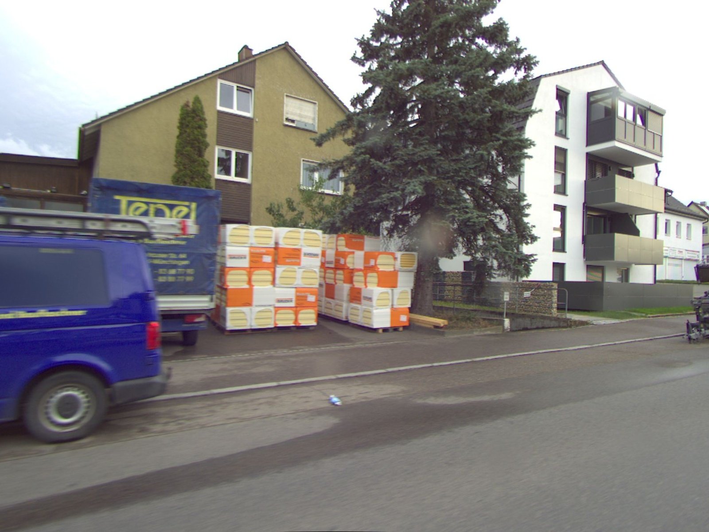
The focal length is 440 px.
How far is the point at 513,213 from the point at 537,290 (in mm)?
4716

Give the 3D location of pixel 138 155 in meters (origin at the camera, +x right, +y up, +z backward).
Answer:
(-7.95, 3.89, -15.75)

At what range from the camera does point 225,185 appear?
690 inches

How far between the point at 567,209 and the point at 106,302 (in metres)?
23.3

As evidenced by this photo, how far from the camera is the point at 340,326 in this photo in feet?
37.6

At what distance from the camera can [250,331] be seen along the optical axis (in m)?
10.4

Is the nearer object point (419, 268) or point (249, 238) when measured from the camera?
point (249, 238)

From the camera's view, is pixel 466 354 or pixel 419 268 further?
pixel 419 268

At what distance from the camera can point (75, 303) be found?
4055 mm

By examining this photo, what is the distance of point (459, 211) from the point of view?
35.5 feet

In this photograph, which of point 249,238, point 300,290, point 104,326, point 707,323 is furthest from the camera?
point 707,323

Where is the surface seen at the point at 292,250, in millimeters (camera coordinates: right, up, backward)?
(-1584, 368, -11043)

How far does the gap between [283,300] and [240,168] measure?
994 cm

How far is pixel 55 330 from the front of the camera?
13.0 ft

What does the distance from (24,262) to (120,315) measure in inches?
36.9

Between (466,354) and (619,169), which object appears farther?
(619,169)

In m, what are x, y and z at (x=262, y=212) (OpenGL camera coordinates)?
(-3.91, 2.18, -18.41)

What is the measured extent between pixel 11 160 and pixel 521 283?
2113 centimetres

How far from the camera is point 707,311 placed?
41.4ft

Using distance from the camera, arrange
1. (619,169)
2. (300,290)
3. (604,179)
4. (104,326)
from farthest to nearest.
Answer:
(619,169) > (604,179) > (300,290) > (104,326)

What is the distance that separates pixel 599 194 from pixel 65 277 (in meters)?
24.6

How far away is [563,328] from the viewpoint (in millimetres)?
12708

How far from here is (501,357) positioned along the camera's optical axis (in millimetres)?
8485
